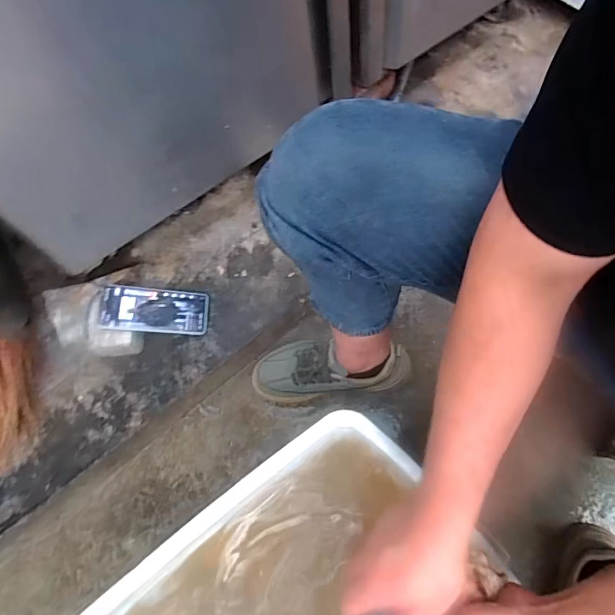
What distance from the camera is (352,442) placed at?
528mm

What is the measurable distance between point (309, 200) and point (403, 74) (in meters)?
0.73

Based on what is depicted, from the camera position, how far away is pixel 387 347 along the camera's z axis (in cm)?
69.2

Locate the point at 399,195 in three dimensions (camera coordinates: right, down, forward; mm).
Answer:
(86, -102, 379)

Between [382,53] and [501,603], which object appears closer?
[501,603]

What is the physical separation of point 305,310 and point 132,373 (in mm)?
314

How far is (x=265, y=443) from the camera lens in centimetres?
82.6

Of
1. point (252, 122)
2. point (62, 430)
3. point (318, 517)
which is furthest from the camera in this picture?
point (62, 430)

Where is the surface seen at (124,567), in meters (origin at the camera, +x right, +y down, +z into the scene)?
(-0.280, 0.410, 0.760)

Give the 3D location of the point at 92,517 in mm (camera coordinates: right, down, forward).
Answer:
(-348, 347, 800)

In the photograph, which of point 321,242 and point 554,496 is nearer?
point 321,242

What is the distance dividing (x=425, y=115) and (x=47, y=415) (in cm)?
75.6

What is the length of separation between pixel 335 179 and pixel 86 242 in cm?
45.8

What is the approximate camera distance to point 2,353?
736 mm

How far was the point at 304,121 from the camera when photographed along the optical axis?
38.9 centimetres

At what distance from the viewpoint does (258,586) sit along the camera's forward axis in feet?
1.76

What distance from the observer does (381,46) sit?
78.1cm

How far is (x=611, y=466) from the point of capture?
0.70 m

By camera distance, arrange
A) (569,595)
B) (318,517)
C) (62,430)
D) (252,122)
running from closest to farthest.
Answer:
(569,595) < (318,517) < (252,122) < (62,430)

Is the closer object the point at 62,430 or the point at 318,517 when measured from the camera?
the point at 318,517

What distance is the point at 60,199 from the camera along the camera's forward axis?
0.62 meters

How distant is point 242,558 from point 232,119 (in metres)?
0.59

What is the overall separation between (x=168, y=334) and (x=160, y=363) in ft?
0.17
